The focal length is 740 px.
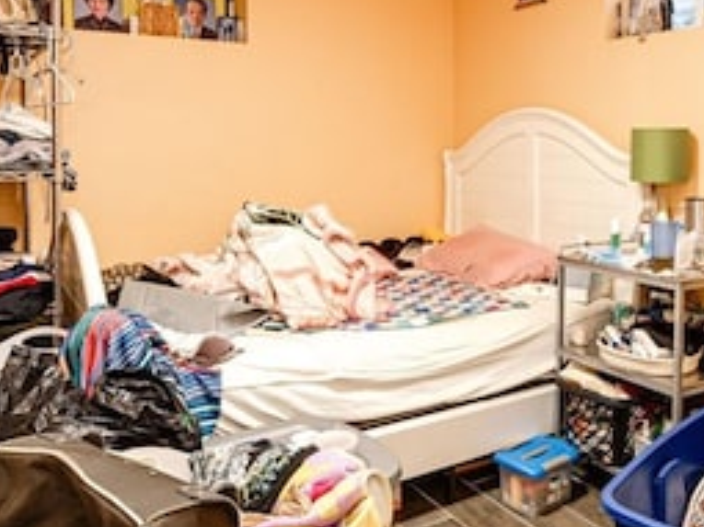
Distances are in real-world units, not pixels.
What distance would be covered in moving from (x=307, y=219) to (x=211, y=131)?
0.77m

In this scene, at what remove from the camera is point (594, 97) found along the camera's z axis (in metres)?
3.24

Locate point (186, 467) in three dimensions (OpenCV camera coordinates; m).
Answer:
(-0.32, 0.41, 1.69)

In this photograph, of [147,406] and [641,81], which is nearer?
[147,406]

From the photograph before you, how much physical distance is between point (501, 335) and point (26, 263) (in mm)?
1630

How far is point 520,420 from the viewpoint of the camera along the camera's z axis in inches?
109

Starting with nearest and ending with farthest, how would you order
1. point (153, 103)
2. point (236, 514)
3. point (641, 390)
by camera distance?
point (236, 514) < point (641, 390) < point (153, 103)

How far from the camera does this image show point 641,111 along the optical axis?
9.85 ft

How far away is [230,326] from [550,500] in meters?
1.24

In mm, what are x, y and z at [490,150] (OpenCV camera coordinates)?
(762, -620, 3895)

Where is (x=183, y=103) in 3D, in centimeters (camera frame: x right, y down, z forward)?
(-78, -79, 366)

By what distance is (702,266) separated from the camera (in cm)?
243

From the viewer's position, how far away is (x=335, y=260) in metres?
3.03

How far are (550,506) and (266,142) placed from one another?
7.35 feet

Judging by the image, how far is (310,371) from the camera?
240cm

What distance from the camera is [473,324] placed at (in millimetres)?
2742

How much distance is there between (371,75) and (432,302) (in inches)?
63.6

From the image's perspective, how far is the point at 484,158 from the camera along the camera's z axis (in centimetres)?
394

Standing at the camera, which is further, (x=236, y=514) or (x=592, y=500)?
(x=592, y=500)

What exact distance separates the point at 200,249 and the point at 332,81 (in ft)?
3.65

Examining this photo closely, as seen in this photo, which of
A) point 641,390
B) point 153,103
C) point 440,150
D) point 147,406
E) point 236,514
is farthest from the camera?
point 440,150

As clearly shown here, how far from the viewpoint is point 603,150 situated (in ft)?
10.3

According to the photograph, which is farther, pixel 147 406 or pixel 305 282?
pixel 305 282
